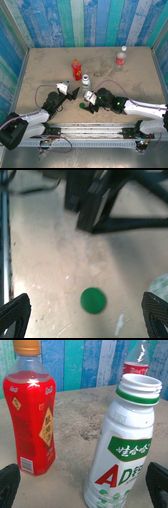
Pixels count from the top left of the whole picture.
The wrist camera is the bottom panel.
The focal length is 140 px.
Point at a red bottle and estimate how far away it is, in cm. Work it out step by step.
Pixel: (33, 418)
Opposite edges: (8, 405), (53, 405)
Size in the image = 53 − 8 = 45 px
True size ≈ 6.3 cm
Depth = focal length × true size / size in the image = 140 × 6.3 / 45 = 19.6 cm
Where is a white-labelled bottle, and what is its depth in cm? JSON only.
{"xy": [124, 454], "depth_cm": 13.8}
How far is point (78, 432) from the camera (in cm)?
38.2
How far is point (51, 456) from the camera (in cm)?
26.0
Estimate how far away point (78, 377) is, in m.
0.662
